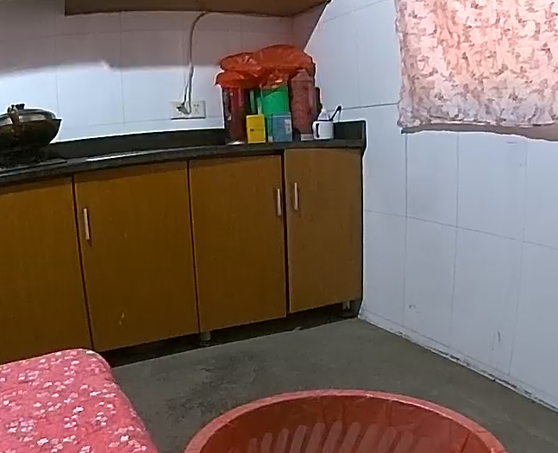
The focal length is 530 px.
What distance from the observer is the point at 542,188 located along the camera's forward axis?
141.3 cm

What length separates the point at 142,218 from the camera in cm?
183.3

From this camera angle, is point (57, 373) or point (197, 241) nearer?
point (57, 373)

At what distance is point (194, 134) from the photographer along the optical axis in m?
2.45

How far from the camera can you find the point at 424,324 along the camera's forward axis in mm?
1935

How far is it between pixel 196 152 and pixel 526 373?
4.416 feet

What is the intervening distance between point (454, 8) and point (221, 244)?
119.9 cm

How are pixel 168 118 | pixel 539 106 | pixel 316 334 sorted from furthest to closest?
pixel 168 118 > pixel 316 334 > pixel 539 106

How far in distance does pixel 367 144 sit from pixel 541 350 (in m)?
1.10

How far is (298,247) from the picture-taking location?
2.13 meters

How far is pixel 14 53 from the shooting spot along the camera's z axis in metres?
2.03

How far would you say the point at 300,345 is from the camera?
6.531 feet

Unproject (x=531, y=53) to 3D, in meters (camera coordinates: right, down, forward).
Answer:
(0.712, -0.539, 1.358)

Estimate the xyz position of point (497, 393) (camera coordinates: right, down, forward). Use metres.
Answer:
(0.701, 0.497, 1.524)

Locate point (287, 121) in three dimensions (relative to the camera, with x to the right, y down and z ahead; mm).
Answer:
(39, -470, 2326)

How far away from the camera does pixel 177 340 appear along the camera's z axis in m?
2.03

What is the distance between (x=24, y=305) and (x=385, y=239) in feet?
4.57

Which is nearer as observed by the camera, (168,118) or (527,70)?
(527,70)

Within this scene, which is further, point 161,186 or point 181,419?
point 161,186

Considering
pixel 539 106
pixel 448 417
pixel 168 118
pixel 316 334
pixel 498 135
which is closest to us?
pixel 448 417

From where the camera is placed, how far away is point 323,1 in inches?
91.66

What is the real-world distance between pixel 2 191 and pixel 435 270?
5.008 ft

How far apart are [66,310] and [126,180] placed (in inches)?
19.48
